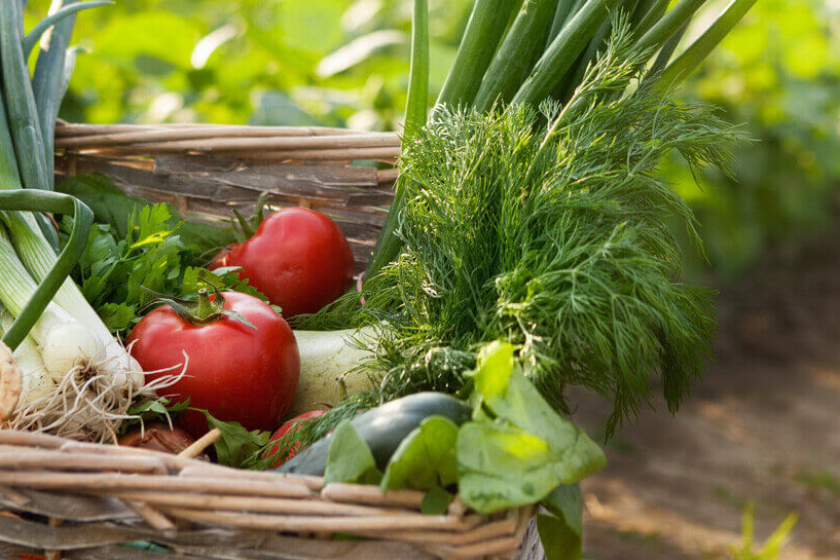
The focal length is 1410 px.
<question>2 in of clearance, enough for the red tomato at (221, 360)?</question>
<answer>no</answer>
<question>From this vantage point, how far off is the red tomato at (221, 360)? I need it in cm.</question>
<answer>59.3 cm</answer>
